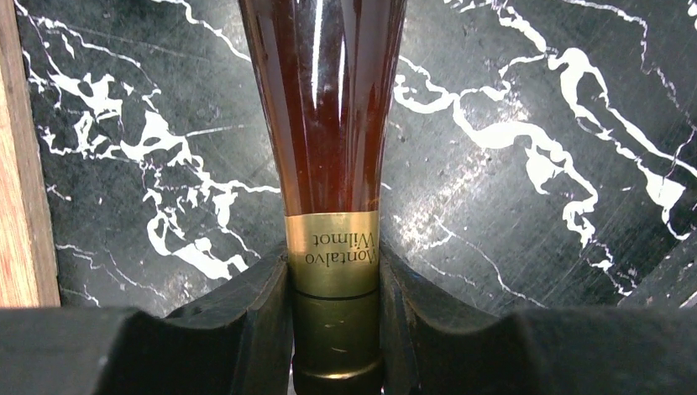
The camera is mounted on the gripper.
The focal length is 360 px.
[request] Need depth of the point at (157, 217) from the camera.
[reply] 18.9 cm.
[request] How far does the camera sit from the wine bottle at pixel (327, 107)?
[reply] 10.1 cm.
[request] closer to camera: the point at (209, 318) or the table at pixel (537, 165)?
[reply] The point at (209, 318).
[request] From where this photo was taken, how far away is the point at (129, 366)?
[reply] 3.5 cm.
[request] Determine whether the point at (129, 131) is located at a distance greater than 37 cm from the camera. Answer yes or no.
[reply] No.
